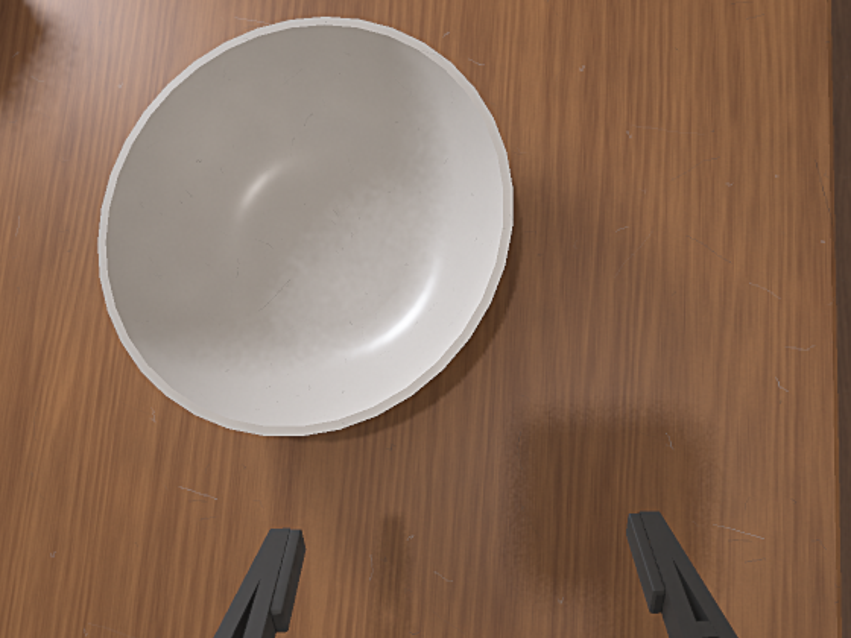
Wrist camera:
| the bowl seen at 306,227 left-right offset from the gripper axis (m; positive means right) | -0.056 |
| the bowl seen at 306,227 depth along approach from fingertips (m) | 0.149 |
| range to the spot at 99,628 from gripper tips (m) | 0.187 |
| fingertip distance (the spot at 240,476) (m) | 0.141 |
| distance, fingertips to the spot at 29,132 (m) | 0.274 |
